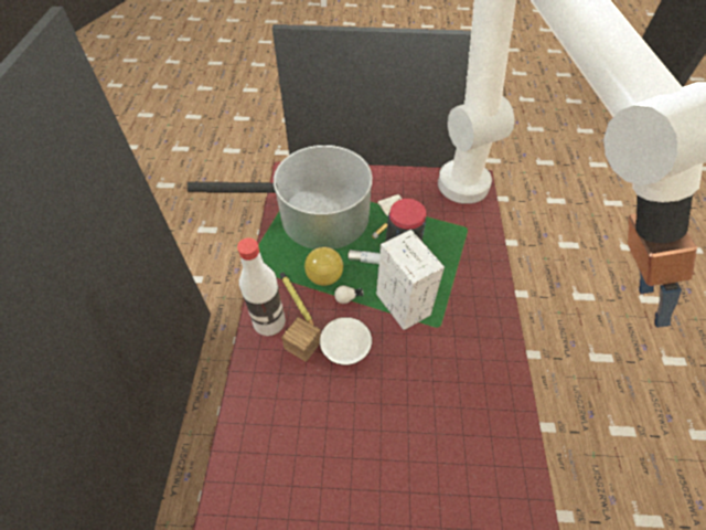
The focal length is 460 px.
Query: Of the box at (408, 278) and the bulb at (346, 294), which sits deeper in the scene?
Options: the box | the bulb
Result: the bulb
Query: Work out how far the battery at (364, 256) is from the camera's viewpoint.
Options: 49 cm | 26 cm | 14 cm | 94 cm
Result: 94 cm
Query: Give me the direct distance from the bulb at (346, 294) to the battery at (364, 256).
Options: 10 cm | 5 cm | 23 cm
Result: 10 cm
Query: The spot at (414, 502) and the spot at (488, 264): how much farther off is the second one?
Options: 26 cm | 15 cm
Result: 26 cm
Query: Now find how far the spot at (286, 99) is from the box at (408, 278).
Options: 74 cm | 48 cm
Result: 74 cm
